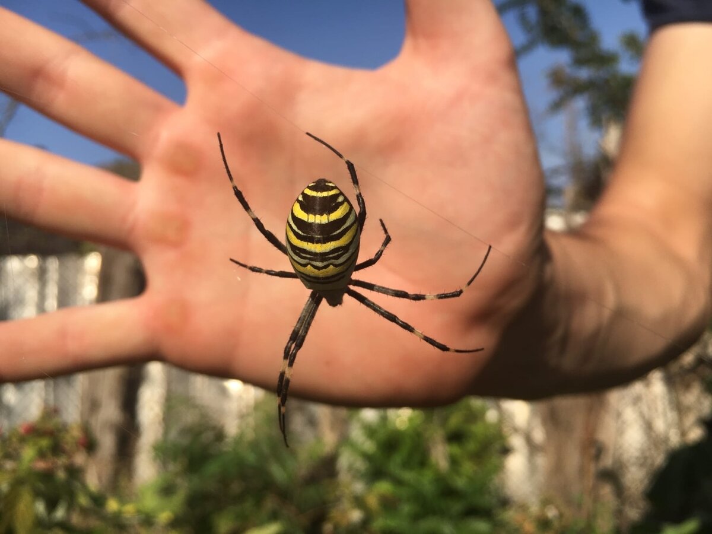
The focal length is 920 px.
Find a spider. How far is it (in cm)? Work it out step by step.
Pixel: (329, 263)
Edges: (288, 444), (307, 132)
Size in the image = √((307 - 288)² + (444 - 132)²) = 313 px
Actual size ≈ 5.6 cm
Distance from the camera = focal length · actual size / size in the image = 920 · 5.6 / 313 = 16.5 cm
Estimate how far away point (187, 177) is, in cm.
17.9
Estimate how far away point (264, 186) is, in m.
0.191
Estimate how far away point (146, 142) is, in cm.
17.2
